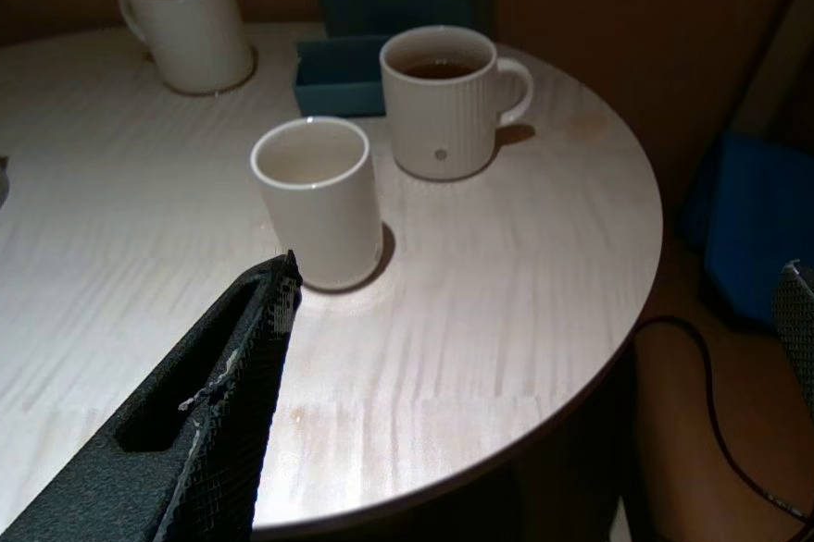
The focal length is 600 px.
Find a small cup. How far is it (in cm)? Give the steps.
Pixel: (308, 157)
Opposite edges: (297, 120), (358, 283)
Size in the image = sqrt((358 - 297)^2 + (283 - 120)^2) = 174 px
Real size: about 11.4 cm
Distance from the camera = focal length * real size / size in the image = 600 * 11.4 / 174 = 39.3 cm
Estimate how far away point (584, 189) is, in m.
0.48
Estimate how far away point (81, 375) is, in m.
0.38
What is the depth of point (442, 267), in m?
0.44
